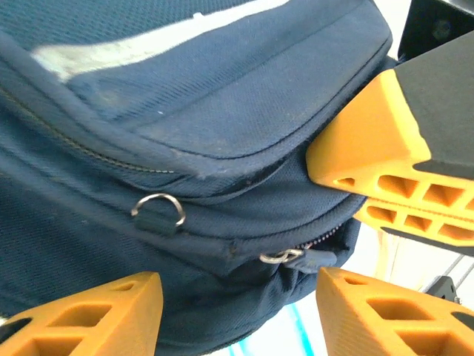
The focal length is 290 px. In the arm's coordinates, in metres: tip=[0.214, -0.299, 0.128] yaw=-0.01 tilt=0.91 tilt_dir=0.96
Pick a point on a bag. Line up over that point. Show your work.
Bag: at (195, 103)
Where the gripper would land: (209, 277)
Offset right in the picture ≈ -0.024 m
Offset up in the picture ≈ 0.051 m
Picture right, in the arm's axes = (cos(yaw), sin(yaw)) = (cos(-0.01), sin(-0.01)) = (1.000, -0.010)
Picture up, in the arm's axes = (-sin(yaw), cos(yaw)) = (0.010, 1.000)
Move = offset right × picture right + offset up × picture up = -0.024 × (1.000, -0.010) + 0.051 × (0.010, 1.000) = (-0.023, 0.051) m
New position = tip + move = (0.214, -0.299) + (-0.023, 0.051) = (0.191, -0.248) m
Distance to move = √((-0.023)² + 0.051²) = 0.056 m
Lined up before moving (within 0.02 m)? 0.056 ≥ 0.02, so no
